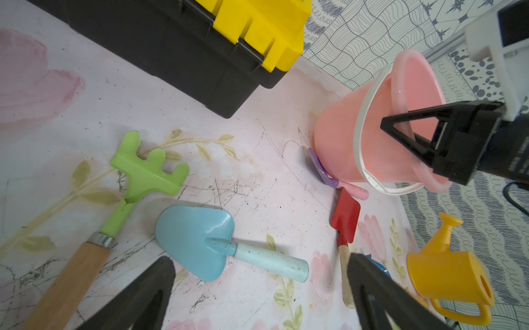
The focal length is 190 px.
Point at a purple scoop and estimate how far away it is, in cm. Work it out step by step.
Position in the image: (329, 181)
Endpoints: (308, 153), (335, 187)
Size in pixels = √((335 − 308)² + (187 − 153)²) = 43 px
Real size ≈ 8.7 cm
Distance from the camera = focal length × real size ÷ size in pixels = 190 × 8.7 ÷ 43 = 38.4 cm
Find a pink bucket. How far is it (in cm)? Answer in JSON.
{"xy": [383, 150], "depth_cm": 27.6}
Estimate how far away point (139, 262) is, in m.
0.178
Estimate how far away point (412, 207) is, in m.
0.639
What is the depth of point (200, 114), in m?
0.279
